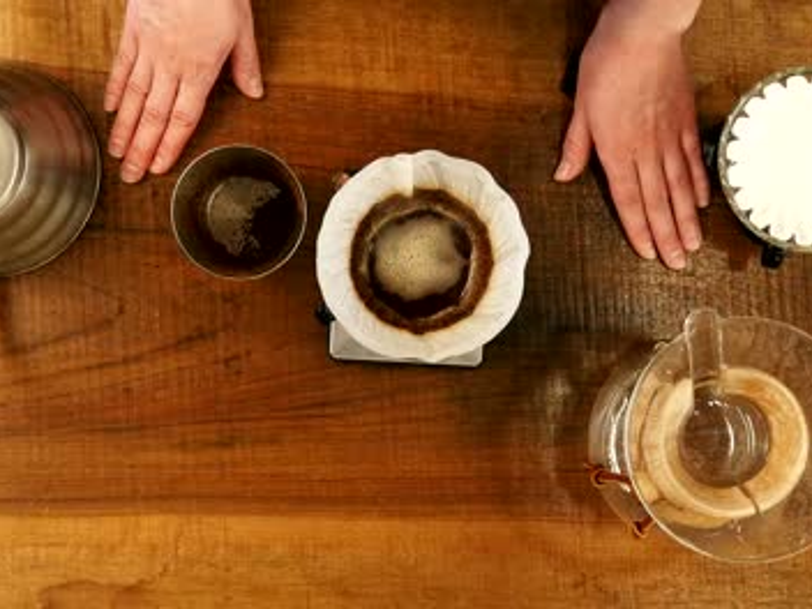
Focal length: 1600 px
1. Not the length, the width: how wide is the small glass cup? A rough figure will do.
8 cm
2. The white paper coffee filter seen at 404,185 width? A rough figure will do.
12 cm
